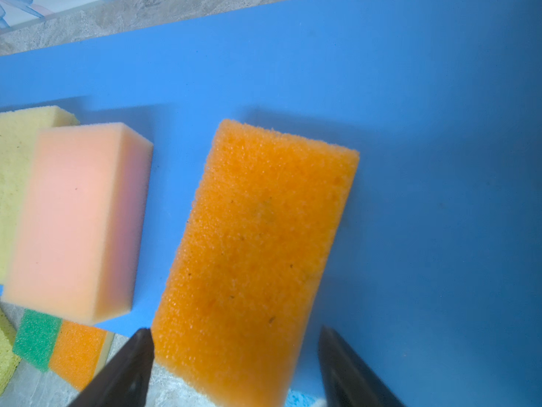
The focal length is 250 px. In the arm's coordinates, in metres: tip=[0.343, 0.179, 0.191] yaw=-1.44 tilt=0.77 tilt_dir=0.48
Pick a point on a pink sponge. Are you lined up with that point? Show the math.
Pink sponge: at (80, 217)
Going straight down, the gripper lands at: (236, 338)
Gap right in the image ~ -0.087 m
Gap up in the image ~ 0.051 m
Image right, in the arm's axes = (cos(yaw), sin(yaw)) = (cos(-1.44), sin(-1.44)) = (0.130, -0.991)
Image up, in the arm's axes = (-sin(yaw), cos(yaw)) = (0.991, 0.130)
Move = gap right * image right + gap up * image up = -0.087 * (0.130, -0.991) + 0.051 * (0.991, 0.130) = (0.039, 0.093) m
Goal = tip + move = (0.343, 0.179) + (0.039, 0.093) = (0.382, 0.272) m
Length of the move = sqrt(0.039**2 + 0.093**2) = 0.101 m
Lined up (within 0.02 m)? 0.101 >= 0.02, so no
